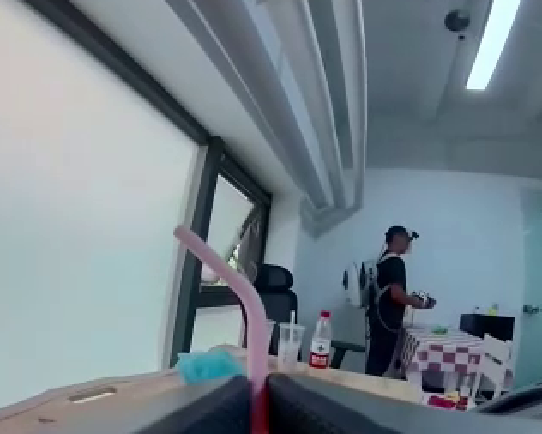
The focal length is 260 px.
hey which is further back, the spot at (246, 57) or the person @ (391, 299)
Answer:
the person @ (391, 299)
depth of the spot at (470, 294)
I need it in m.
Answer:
Approximately 2.296 m.
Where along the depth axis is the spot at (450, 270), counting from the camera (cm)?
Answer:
Close to 243.9 cm.
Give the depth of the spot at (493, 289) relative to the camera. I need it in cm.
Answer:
Its depth is about 223.7 cm.
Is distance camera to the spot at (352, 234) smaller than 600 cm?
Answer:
yes
